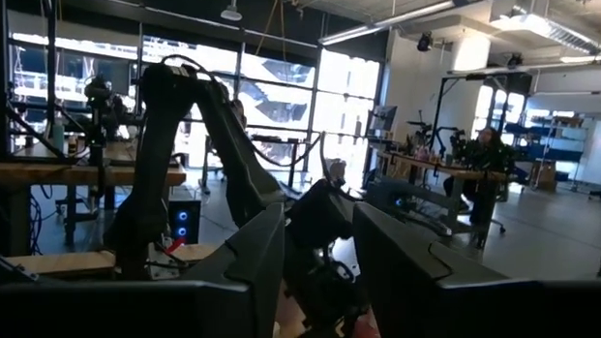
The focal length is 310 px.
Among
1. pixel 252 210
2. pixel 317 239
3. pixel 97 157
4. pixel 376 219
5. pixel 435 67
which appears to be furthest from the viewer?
pixel 435 67

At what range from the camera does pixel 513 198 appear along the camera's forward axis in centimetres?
539.8

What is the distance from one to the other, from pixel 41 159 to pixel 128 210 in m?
1.26

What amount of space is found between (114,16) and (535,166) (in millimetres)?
6798

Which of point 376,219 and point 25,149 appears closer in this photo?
point 376,219

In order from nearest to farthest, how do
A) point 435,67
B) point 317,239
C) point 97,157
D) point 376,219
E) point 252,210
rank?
point 376,219, point 317,239, point 252,210, point 97,157, point 435,67

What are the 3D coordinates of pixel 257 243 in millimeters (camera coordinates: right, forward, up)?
(-10, 75, -18)

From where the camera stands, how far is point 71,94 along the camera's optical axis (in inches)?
149.42

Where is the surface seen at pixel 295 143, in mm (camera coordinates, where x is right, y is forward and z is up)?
(-82, 5127, 412)

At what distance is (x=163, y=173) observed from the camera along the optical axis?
1.770ft

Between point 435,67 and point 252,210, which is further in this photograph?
point 435,67

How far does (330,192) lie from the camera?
14.83 inches

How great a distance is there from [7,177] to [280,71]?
13.565 feet

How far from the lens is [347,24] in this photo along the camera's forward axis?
5.21m

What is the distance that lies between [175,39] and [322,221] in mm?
4750

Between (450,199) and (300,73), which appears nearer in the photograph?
(450,199)

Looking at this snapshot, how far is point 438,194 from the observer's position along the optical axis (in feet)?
10.88

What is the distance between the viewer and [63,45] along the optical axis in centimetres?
382.2

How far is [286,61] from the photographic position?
16.352ft

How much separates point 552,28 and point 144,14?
5537 millimetres

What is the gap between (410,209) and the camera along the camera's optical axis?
3.73 m

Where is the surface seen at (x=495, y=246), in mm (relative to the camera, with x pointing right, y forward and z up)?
(2139, 3460, -847)

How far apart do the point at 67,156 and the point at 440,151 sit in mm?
3603
